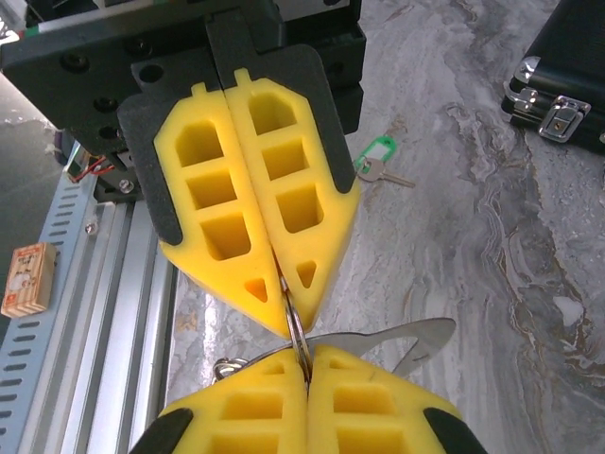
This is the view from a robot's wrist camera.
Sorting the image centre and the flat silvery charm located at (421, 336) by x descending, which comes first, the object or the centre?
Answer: The object.
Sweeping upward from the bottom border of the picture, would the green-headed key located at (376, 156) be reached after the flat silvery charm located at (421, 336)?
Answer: Yes.
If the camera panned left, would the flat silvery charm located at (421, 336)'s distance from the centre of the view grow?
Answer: Yes.
